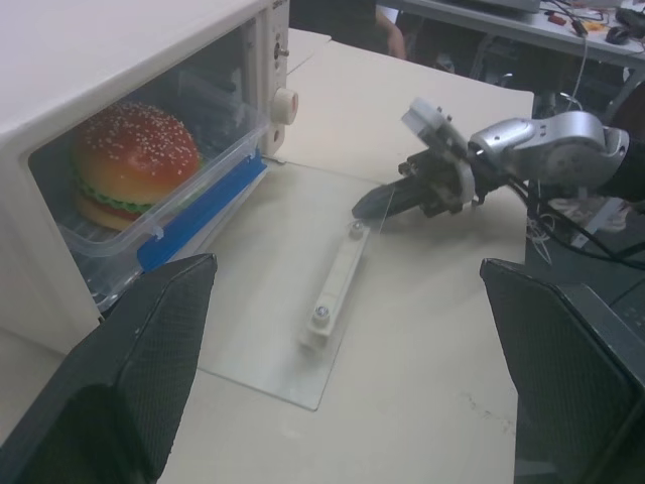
Depth to point <136, 306>, please. Tell me briefly.
Depth: 70 millimetres.
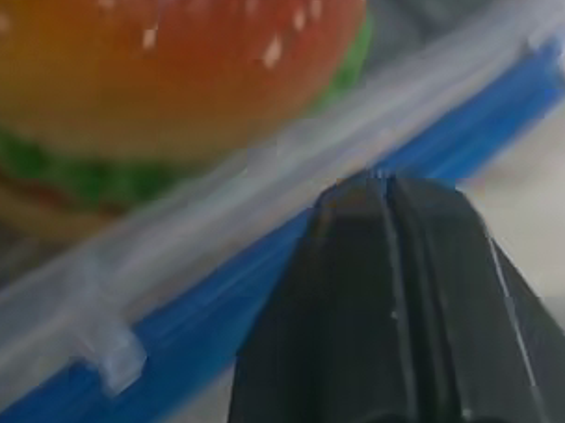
Depth to point <289, 12>, please. Tell me briefly.
Depth: 138 millimetres.
